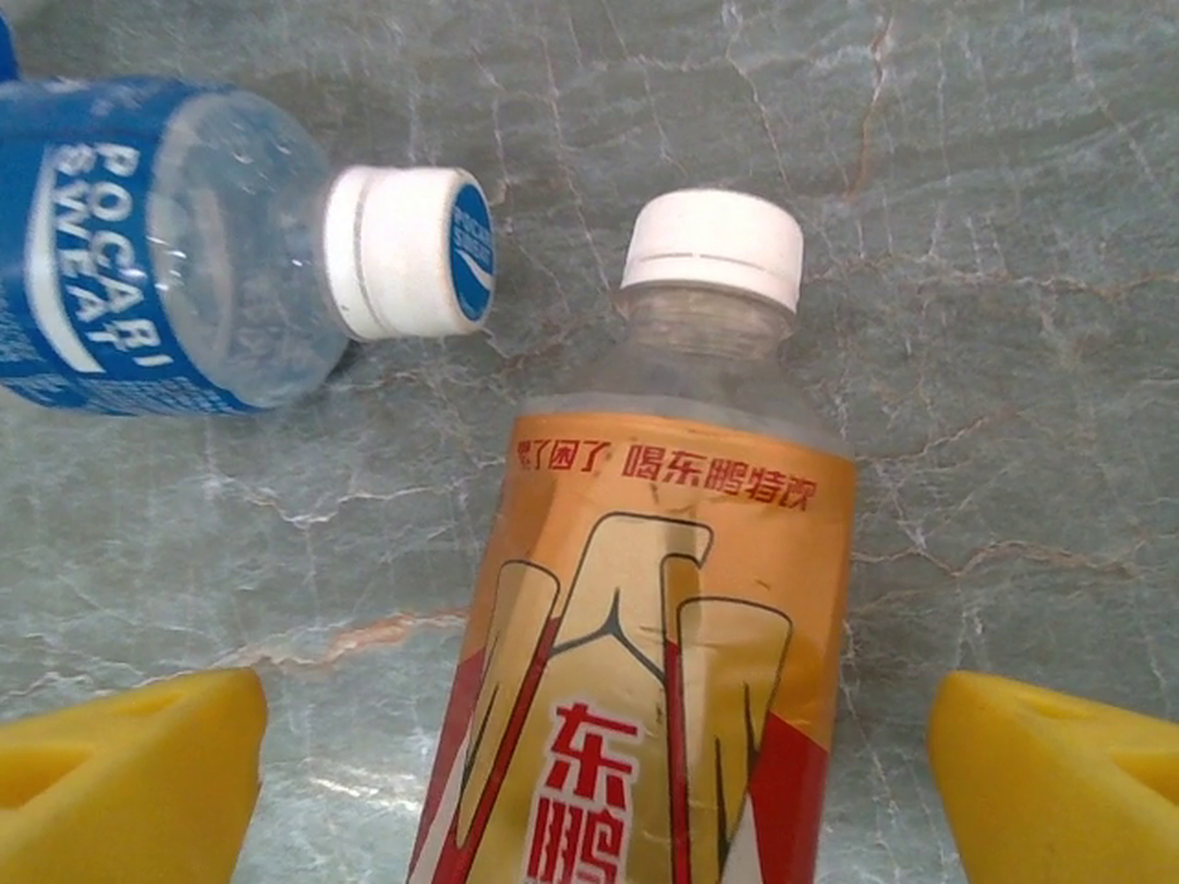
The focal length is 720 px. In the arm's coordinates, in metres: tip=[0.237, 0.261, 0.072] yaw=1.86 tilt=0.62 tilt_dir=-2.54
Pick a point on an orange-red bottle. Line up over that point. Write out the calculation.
Orange-red bottle: pixel (647, 627)
Where the gripper would land: (600, 706)
Error right in the picture: about 0.006 m
Error up in the picture: about 0.011 m
Picture right, in the arm's axes = (cos(yaw), sin(yaw)) = (cos(1.86), sin(1.86)) = (-0.285, 0.958)
Picture up, in the arm's axes = (-sin(yaw), cos(yaw)) = (-0.958, -0.285)
Move = error right * picture right + error up * picture up = 0.006 * (-0.285, 0.958) + 0.011 * (-0.958, -0.285) = (-0.012, 0.003) m
Target = tip + move = (0.237, 0.261) + (-0.012, 0.003) = (0.225, 0.264) m
Length of the move = sqrt((-0.012)^2 + 0.003^2) = 0.012 m
Lined up already (within 0.02 m)? 0.012 < 0.02, so yes
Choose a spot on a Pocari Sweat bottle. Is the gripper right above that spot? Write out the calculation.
Pocari Sweat bottle: pixel (155, 249)
Where the gripper would land: (600, 706)
Error right in the picture: about -0.070 m
Error up in the picture: about 0.066 m
Picture right, in the arm's axes = (cos(yaw), sin(yaw)) = (cos(1.86), sin(1.86)) = (-0.285, 0.958)
Picture up, in the arm's axes = (-sin(yaw), cos(yaw)) = (-0.958, -0.285)
Move = error right * picture right + error up * picture up = -0.070 * (-0.285, 0.958) + 0.066 * (-0.958, -0.285) = (-0.043, -0.086) m
Target = tip + move = (0.237, 0.261) + (-0.043, -0.086) = (0.194, 0.175) m
Length of the move = sqrt((-0.043)^2 + (-0.086)^2) = 0.096 m
Lined up (within 0.02 m)? 0.096 >= 0.02, so no
